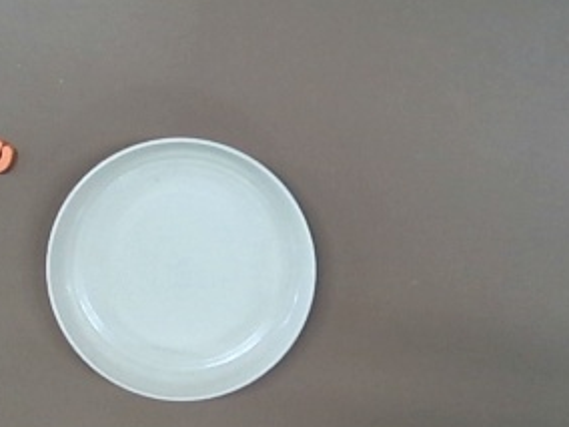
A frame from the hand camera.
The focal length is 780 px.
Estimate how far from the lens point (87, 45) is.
56.5 centimetres.
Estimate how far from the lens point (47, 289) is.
58.8 centimetres.
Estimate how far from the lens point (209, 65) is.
57.3 centimetres.
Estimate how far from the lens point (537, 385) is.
62.5 centimetres.
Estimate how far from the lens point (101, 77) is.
56.9 centimetres.
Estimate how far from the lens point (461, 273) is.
60.8 centimetres.
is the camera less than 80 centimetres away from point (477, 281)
Yes.
